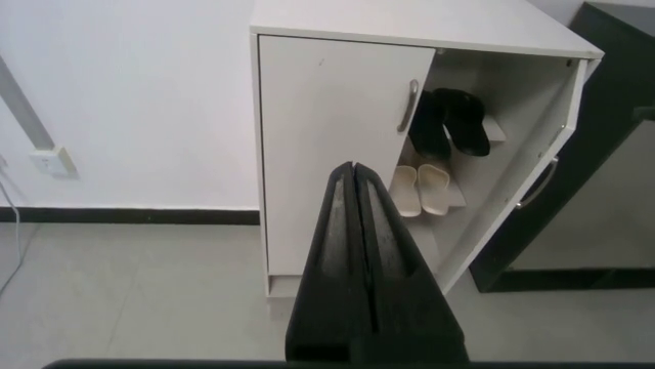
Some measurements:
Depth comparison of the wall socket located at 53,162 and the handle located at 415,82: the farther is the wall socket.
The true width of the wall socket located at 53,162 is one hundred two millimetres.
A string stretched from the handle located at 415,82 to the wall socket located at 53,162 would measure one thousand sixty-one millimetres.
